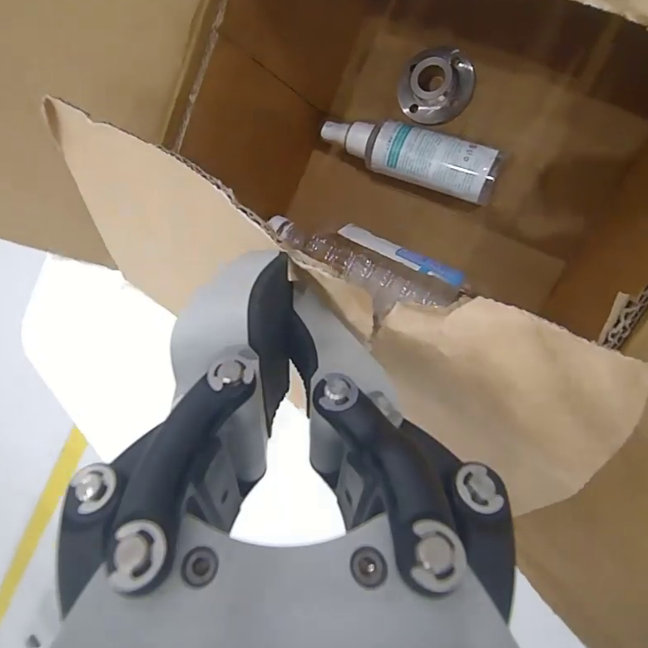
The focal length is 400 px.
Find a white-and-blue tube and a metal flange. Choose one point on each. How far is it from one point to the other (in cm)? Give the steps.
White-and-blue tube: at (407, 254), depth ≈ 27.7 cm
Metal flange: at (436, 83), depth ≈ 29.3 cm
Difference across the image ≈ 13.3 cm
Depth difference = 29.3 - 27.7 = 1.6 cm
Distance = sqrt(difference across the image^2 + depth difference^2) = sqrt(13.3^2 + 1.6^2) = 13.4 cm
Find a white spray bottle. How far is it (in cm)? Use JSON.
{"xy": [417, 153], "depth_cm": 28.0}
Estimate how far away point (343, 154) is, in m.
0.334
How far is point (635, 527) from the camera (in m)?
0.122
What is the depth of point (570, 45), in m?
0.256
